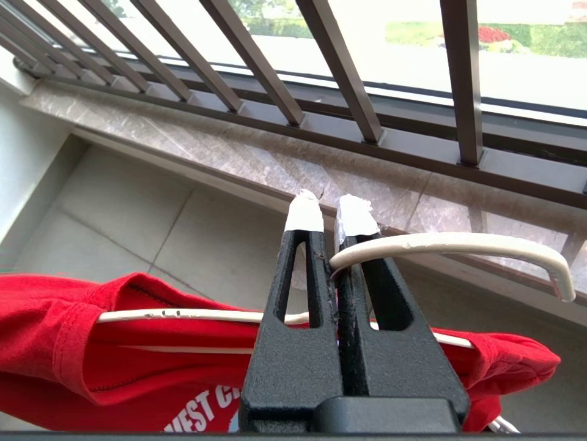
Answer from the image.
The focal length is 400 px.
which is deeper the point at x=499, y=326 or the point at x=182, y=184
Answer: The point at x=182, y=184.
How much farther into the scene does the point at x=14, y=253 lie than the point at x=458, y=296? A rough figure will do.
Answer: 75 centimeters.
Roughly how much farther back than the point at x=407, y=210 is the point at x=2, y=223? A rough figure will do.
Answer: 79 centimeters.
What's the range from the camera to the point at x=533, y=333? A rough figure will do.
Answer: 60 centimeters.
